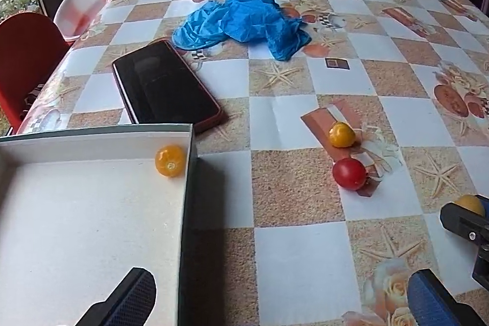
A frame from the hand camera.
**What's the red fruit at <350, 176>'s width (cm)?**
2.5 cm.

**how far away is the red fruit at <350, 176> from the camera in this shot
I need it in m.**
0.210 m.

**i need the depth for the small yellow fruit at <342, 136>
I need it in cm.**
23.3 cm.

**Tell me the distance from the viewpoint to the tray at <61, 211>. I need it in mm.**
193 mm.

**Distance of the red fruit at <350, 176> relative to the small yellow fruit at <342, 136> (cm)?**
4.0 cm.

